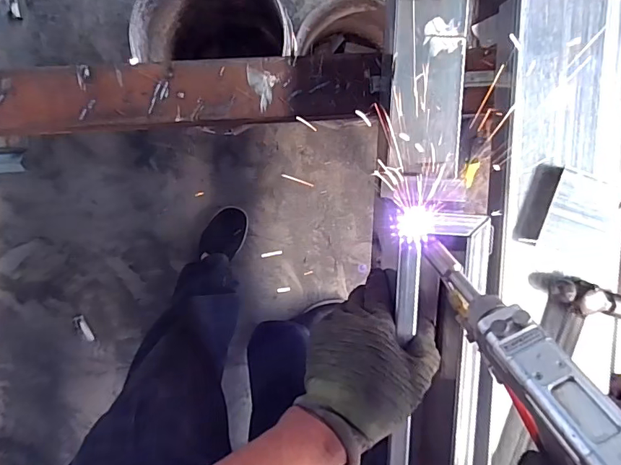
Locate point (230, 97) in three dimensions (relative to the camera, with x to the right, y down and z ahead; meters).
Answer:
(-0.104, -0.177, 0.574)

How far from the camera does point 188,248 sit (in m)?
1.268

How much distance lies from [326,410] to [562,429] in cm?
18.2

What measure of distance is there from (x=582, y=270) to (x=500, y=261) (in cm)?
10.2

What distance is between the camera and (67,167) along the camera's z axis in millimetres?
1213

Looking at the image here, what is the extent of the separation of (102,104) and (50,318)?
0.927 metres

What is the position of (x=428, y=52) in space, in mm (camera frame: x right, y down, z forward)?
(128, -195, 471)

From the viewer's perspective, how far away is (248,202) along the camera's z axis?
4.068 ft

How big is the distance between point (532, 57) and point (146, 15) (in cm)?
70.9

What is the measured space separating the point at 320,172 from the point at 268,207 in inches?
6.85

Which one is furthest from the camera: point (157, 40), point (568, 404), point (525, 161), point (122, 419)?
point (157, 40)

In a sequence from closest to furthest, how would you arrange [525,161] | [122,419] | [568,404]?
[568,404] → [525,161] → [122,419]

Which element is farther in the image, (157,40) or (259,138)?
(259,138)

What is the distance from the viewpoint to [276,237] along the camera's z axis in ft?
4.134

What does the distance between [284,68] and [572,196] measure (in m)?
0.379

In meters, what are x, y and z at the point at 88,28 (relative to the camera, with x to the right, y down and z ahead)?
(-0.589, -0.543, 1.157)

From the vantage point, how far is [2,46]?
1135mm

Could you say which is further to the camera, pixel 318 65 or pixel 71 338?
pixel 71 338

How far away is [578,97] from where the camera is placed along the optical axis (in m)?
0.510

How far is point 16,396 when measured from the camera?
52.03 inches

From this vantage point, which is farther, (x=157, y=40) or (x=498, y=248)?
(x=157, y=40)

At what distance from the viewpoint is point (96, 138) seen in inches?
47.82

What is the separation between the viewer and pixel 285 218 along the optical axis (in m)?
1.255
